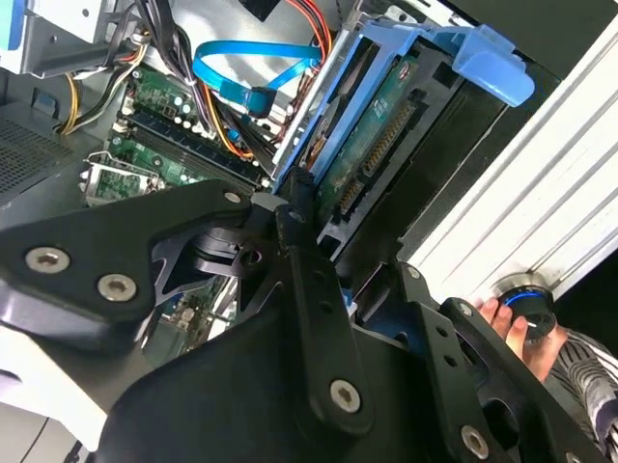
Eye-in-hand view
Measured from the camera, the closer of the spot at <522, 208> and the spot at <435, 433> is the spot at <435, 433>.
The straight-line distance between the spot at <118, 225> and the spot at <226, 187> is 0.04 m.
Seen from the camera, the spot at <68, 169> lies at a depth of 0.34 m.
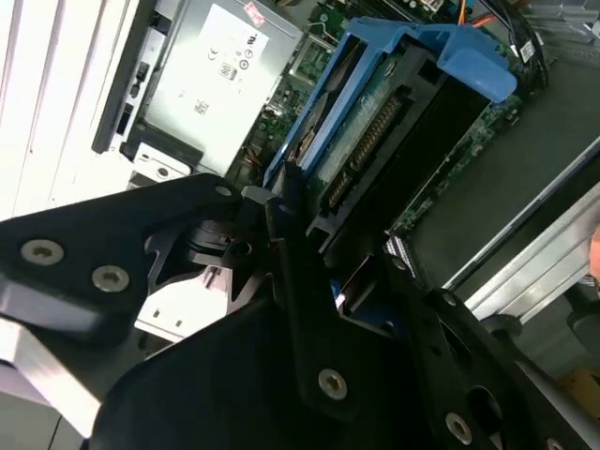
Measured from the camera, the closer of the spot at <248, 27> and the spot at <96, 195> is the spot at <248, 27>.
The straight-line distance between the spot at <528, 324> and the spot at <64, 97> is 2.07 m.
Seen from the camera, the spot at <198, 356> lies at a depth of 0.06 m.
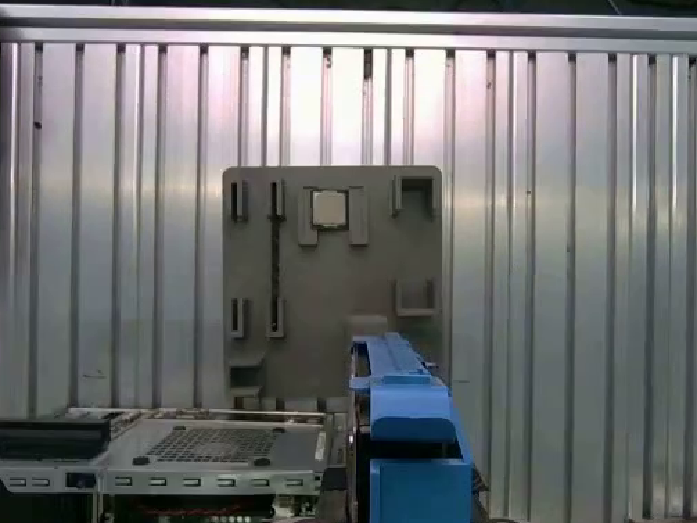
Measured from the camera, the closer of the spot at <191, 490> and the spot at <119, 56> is the spot at <191, 490>.
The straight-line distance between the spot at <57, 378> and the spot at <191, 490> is 0.25 m.
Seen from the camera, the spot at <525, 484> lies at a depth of 0.52 m.
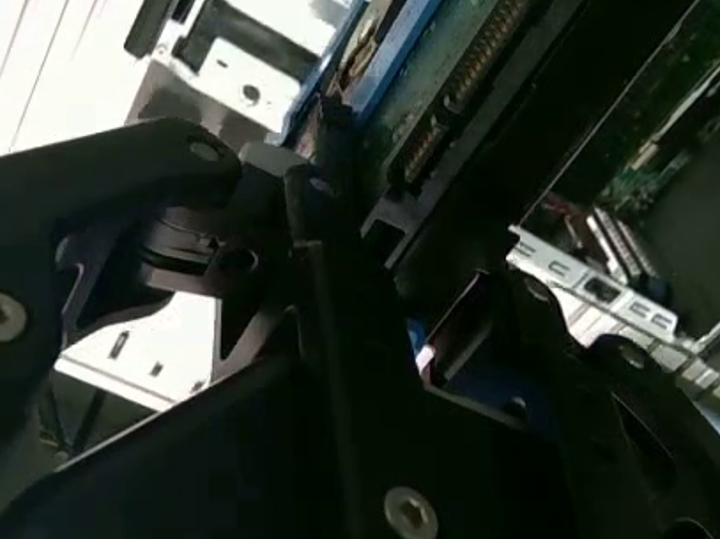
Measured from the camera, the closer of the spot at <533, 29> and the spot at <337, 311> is the spot at <337, 311>.
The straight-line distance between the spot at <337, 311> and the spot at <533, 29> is 0.06 m.
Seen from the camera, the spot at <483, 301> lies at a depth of 0.13 m.
